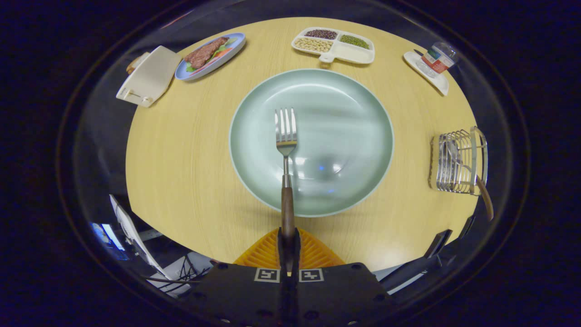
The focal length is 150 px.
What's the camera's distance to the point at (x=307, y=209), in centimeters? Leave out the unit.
16.7

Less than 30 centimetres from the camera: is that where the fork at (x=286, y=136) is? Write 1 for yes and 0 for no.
1

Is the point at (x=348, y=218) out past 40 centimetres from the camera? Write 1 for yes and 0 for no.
0

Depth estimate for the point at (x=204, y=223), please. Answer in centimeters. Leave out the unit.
19.7

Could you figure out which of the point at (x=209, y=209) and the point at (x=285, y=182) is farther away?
point at (x=209, y=209)

